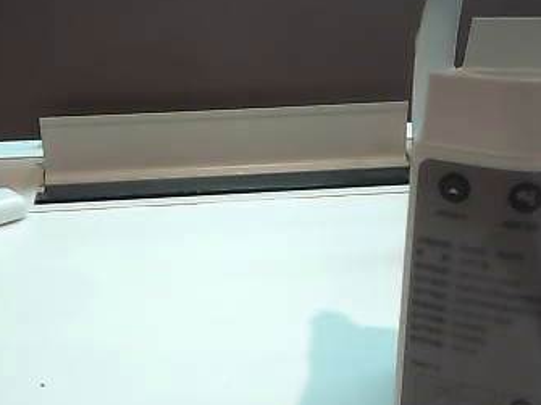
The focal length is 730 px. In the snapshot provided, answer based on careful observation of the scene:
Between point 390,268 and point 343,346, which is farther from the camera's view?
point 390,268

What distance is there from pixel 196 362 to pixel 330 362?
7.8cm

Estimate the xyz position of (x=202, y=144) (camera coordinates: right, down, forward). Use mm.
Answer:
(-69, -59, 747)

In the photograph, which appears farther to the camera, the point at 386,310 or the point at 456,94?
the point at 386,310

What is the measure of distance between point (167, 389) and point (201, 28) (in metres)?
0.440

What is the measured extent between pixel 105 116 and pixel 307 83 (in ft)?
0.697

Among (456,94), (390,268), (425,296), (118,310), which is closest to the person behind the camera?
(456,94)

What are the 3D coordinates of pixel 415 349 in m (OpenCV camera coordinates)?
(0.056, 0.057, 0.288)

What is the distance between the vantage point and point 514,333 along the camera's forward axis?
271 mm

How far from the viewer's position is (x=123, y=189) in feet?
2.246

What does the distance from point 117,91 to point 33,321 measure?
0.347 meters

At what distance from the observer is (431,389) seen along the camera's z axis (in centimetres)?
29.3

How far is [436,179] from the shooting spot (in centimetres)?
26.1

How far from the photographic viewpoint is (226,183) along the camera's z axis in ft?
2.320

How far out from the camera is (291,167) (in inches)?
29.59

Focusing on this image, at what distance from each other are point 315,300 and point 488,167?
0.842 ft

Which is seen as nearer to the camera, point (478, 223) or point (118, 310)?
point (478, 223)

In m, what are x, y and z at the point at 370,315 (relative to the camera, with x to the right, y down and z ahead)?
(0.064, 0.073, 0.475)

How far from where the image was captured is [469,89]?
0.245 metres

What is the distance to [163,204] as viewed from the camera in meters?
0.650

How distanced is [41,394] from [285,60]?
0.474 meters

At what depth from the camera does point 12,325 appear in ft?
1.491

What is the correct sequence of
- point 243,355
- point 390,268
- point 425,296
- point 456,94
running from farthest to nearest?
1. point 390,268
2. point 243,355
3. point 425,296
4. point 456,94
